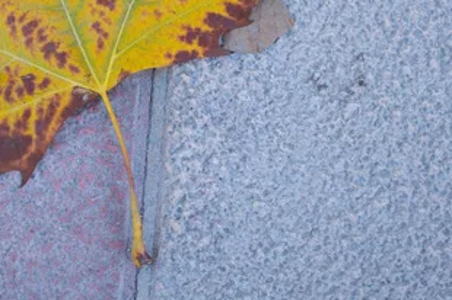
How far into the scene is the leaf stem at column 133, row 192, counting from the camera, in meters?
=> 0.398 m
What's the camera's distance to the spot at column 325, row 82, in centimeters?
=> 41.6 cm
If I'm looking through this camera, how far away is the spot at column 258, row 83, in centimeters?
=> 41.6 cm
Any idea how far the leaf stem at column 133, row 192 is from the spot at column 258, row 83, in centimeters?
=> 6.5 cm
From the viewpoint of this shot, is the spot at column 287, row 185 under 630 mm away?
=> yes
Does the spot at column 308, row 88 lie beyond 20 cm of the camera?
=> yes
